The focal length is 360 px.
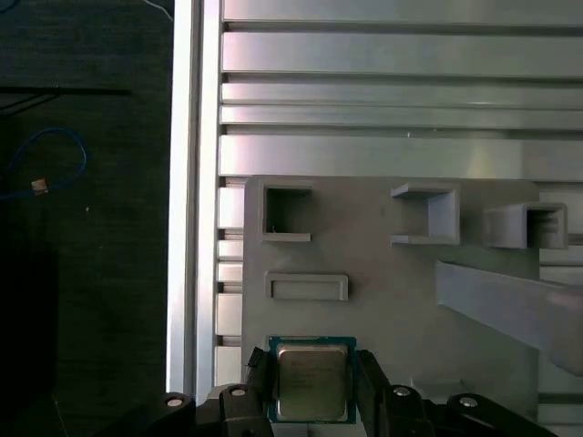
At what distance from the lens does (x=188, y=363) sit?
0.272 metres

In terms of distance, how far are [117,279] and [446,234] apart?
1113 mm

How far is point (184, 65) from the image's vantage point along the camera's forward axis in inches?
10.76

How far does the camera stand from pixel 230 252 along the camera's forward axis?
27.0 cm

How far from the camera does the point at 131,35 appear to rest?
1.142 meters

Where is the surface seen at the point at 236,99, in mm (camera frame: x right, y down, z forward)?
(-42, -94, 274)

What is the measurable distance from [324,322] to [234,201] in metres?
0.112

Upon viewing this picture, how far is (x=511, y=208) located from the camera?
0.233 m

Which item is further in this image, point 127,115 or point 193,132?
point 127,115

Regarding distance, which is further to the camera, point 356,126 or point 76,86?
point 76,86

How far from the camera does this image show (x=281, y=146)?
0.272 metres

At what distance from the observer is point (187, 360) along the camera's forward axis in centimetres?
27.1

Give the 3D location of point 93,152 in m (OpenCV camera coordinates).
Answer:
(-0.632, -0.224, 1.138)

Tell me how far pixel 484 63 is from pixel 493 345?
0.212 meters

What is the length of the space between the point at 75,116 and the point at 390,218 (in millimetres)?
1214

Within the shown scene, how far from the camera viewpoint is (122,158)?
113.5 centimetres

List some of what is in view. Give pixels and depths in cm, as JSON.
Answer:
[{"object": "slatted table", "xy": [383, 91], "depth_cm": 27.3}, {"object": "grey tray", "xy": [392, 291], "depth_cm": 26.3}, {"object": "cpu", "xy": [311, 382], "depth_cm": 14.6}]
